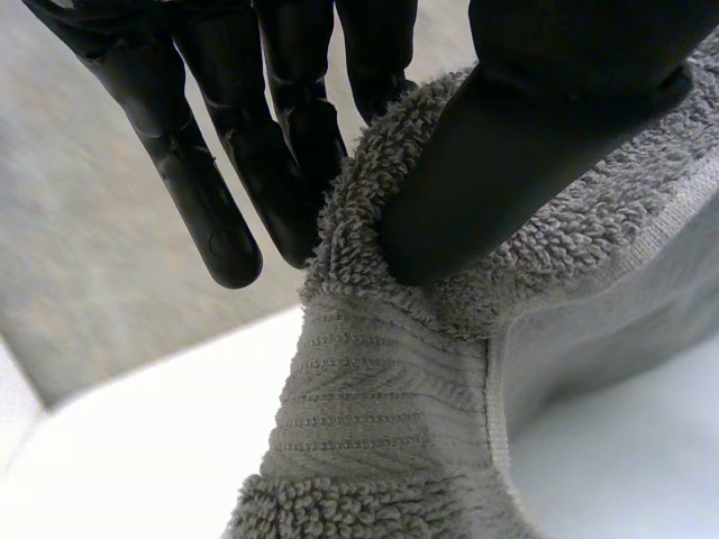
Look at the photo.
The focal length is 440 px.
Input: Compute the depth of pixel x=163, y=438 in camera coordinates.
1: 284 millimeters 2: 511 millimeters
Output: 2: 511 millimeters
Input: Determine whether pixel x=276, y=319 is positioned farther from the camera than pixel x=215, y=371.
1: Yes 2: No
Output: 1: Yes
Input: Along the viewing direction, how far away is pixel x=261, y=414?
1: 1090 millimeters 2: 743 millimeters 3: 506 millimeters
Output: 3: 506 millimeters
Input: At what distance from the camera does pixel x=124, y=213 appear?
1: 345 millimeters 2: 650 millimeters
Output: 2: 650 millimeters
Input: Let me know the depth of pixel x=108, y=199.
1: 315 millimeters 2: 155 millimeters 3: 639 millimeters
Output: 3: 639 millimeters
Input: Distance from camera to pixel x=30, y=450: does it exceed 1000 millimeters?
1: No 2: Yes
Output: 1: No
